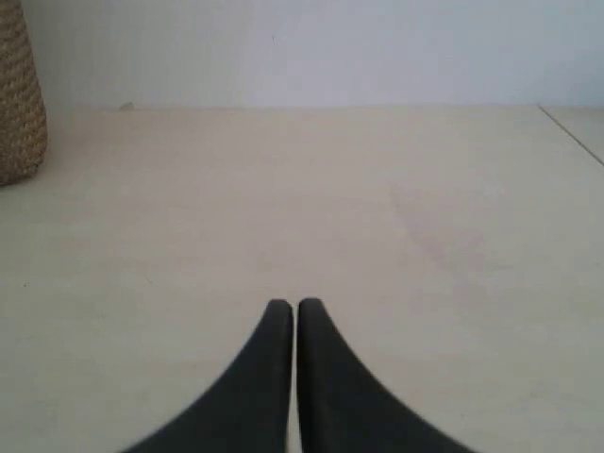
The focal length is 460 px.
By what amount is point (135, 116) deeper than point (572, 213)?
That's about 18.2 cm.
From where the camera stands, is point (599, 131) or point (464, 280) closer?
Closer: point (464, 280)
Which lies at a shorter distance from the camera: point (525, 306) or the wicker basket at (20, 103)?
Going with point (525, 306).
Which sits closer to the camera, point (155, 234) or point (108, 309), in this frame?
Point (108, 309) is closer to the camera.
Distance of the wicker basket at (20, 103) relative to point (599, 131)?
It's about 69.9 cm.
